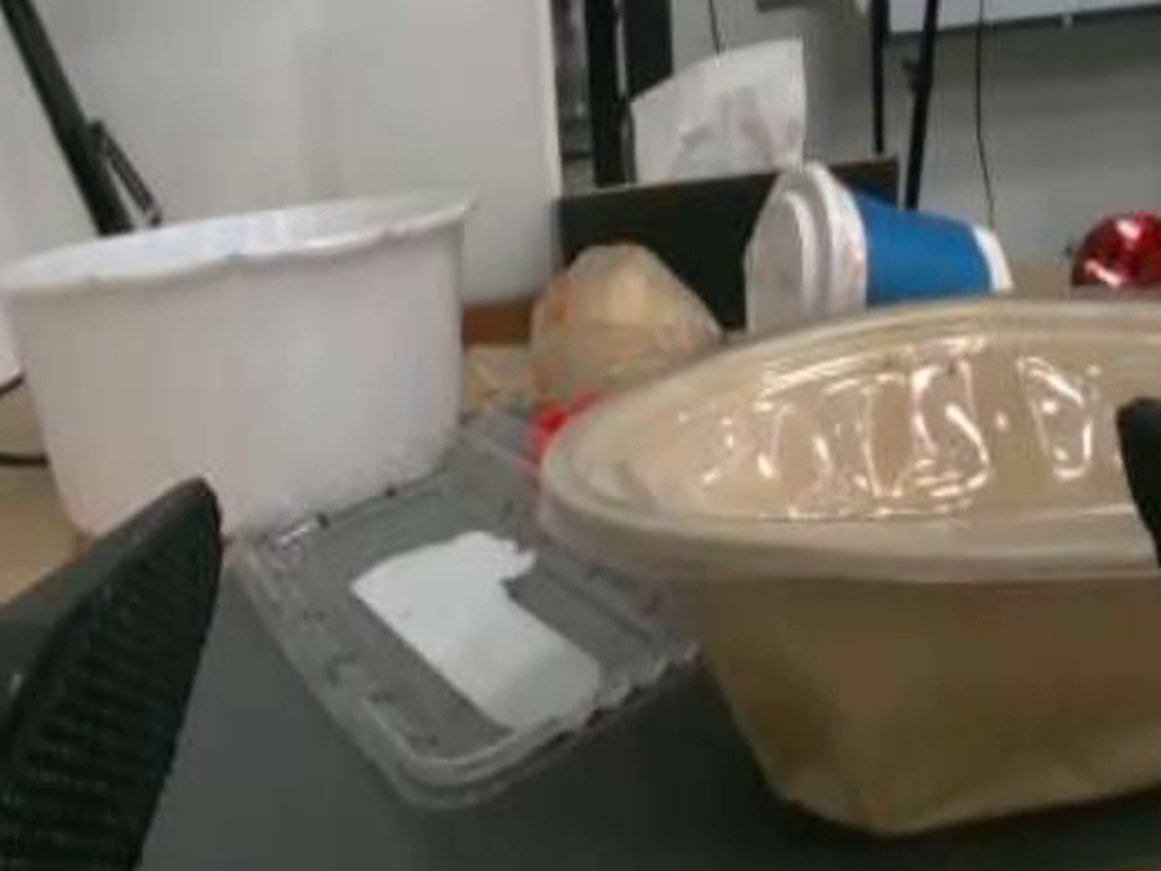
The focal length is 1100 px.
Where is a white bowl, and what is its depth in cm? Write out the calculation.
Pixel: (271, 356)
Edge pixels: (36, 406), (458, 341)
Size in the image = √((458 - 36)² + (406 - 341)²) = 427 px
True size ≈ 18.4 cm
Distance = focal length · true size / size in the image = 1100 · 18.4 / 427 = 47.4 cm
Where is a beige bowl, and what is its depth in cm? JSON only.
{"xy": [918, 653], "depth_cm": 20.8}
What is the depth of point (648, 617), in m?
0.337
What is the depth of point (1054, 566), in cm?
18.3
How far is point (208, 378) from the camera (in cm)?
43.9
